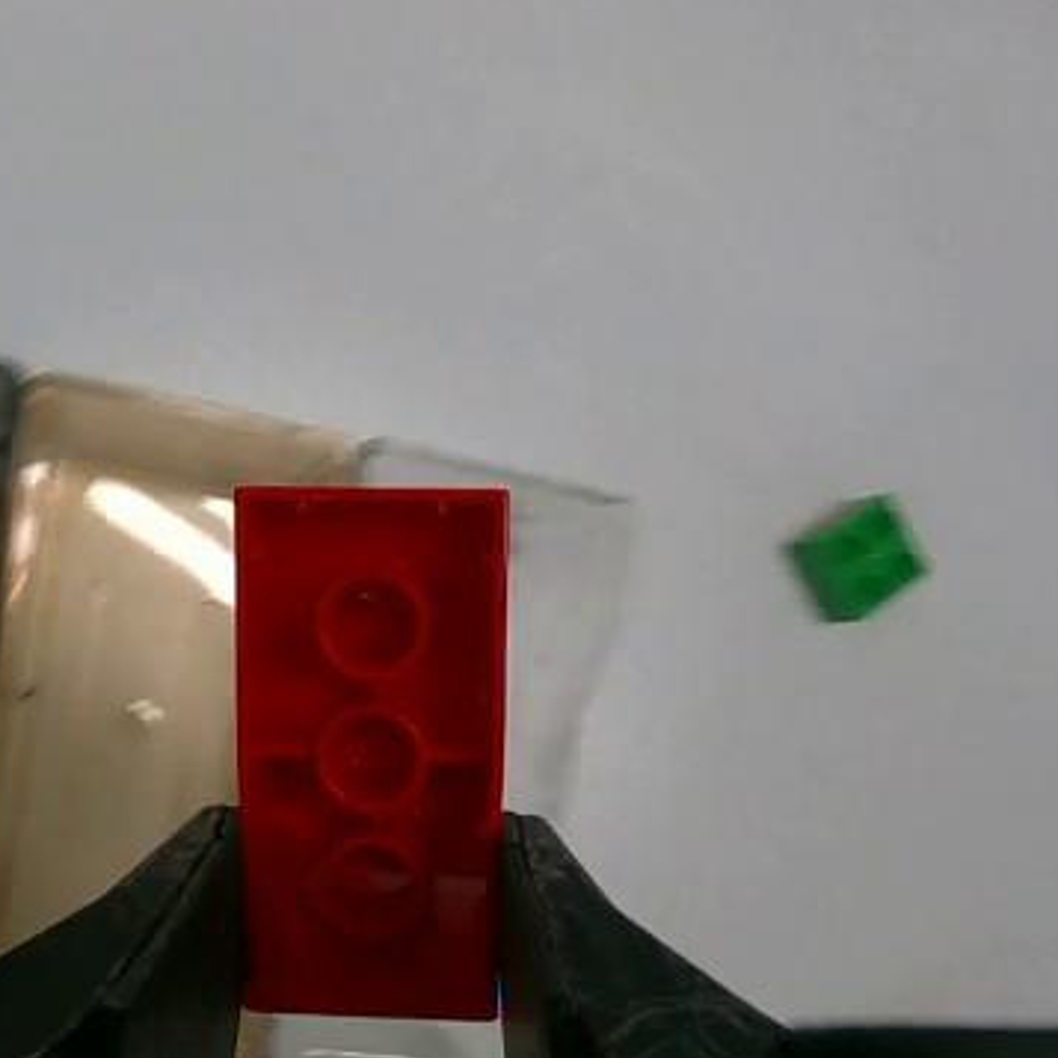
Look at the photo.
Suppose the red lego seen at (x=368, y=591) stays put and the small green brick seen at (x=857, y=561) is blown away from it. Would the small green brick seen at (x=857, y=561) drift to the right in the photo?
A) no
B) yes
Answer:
B
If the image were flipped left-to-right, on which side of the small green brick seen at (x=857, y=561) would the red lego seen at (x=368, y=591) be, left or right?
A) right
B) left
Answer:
A
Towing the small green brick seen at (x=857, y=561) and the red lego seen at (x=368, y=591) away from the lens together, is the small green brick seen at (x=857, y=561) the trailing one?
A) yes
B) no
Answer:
B
